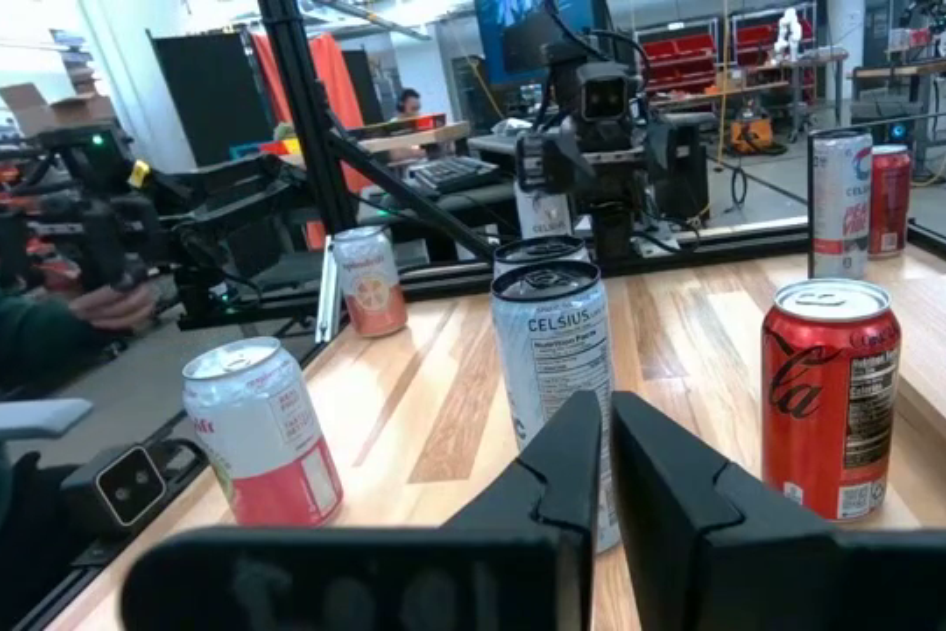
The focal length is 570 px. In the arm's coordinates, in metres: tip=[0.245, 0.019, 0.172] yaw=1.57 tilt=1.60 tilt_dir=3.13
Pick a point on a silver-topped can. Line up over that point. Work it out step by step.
Silver-topped can: at (554, 344)
Where the gripper would land: below the picture
Error right in the picture ≈ -0.016 m
Error up in the picture ≈ 0.156 m
Picture right, in the arm's axes = (cos(yaw), sin(yaw)) = (cos(1.57), sin(1.57)) = (0.001, 1.000)
Picture up, in the arm's axes = (-sin(yaw), cos(yaw)) = (-1.000, 0.001)
Move = error right × picture right + error up × picture up = -0.016 × (0.001, 1.000) + 0.156 × (-1.000, 0.001) = (-0.156, -0.016) m
Goal = tip + move = (0.245, 0.019) + (-0.156, -0.016) = (0.089, 0.003) m
Distance to move = √((-0.156)² + (-0.016)²) = 0.157 m
Already lined up (within 0.02 m)? 0.157 ≥ 0.02, so no
